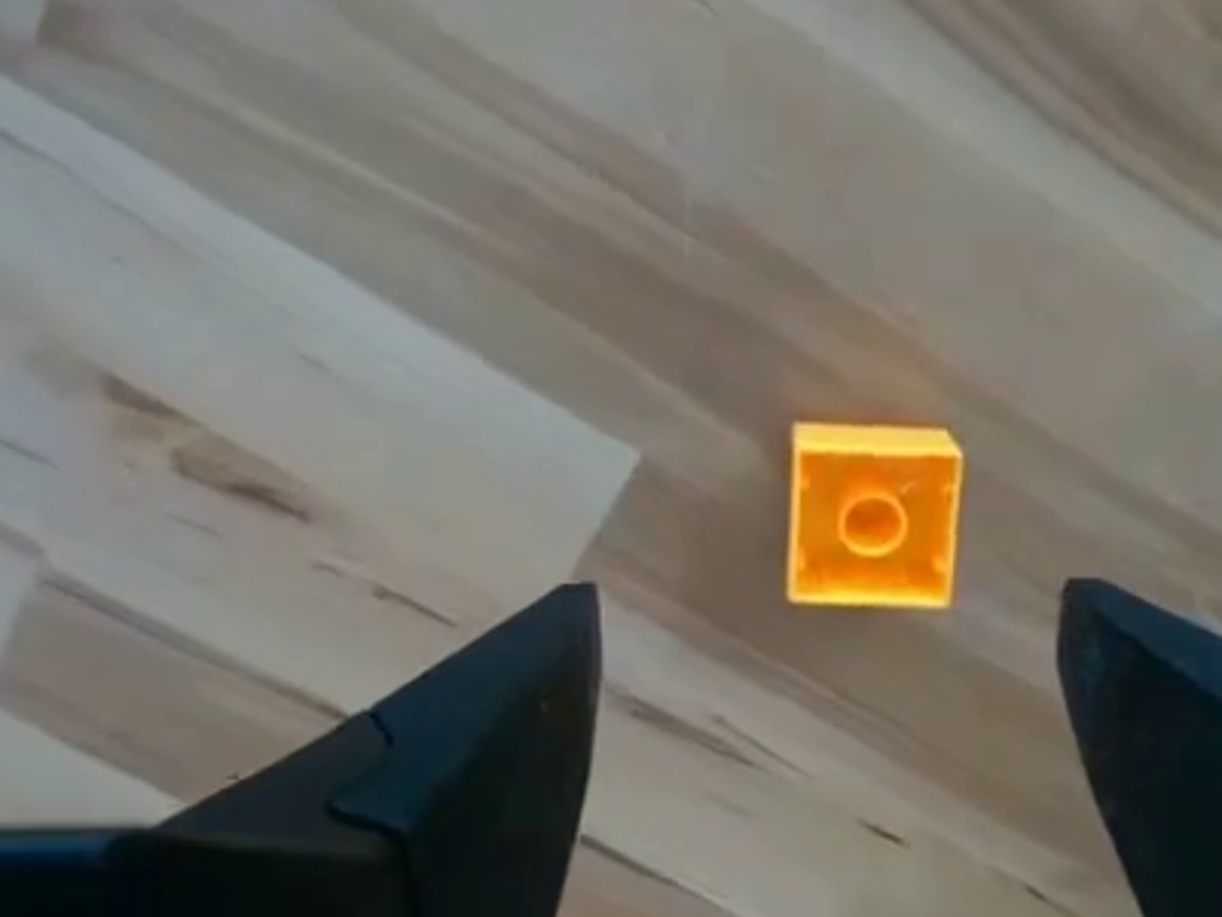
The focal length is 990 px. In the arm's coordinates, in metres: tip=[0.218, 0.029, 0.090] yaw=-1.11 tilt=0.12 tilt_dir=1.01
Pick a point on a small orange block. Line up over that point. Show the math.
Small orange block: pixel (875, 515)
Spot straight below the gripper: (827, 443)
Gap right in the image ≈ 0.009 m
Gap up in the image ≈ -0.015 m
Image right, in the arm's axes = (cos(yaw), sin(yaw)) = (cos(-1.11), sin(-1.11)) = (0.445, -0.896)
Image up, in the arm's axes = (-sin(yaw), cos(yaw)) = (0.896, 0.445)
Move = gap right × image right + gap up × image up = 0.009 × (0.445, -0.896) + (-0.015) × (0.896, 0.445) = (-0.009, -0.015) m
Target = tip + move = (0.218, 0.029) + (-0.009, -0.015) = (0.209, 0.014) m
Distance to move = √((-0.009)² + (-0.015)²) = 0.017 m
Lined up already (within 0.02 m)? 0.017 < 0.02, so yes
